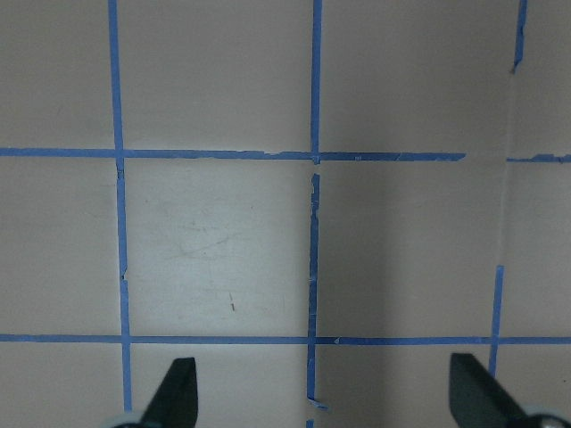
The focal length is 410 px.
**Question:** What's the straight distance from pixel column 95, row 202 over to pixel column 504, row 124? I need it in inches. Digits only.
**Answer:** 20.2

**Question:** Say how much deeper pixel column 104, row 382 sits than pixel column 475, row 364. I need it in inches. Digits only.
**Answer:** 16.1

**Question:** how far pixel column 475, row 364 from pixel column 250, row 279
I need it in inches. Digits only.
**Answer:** 16.1

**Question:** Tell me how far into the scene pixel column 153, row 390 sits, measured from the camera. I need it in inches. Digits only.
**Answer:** 21.5

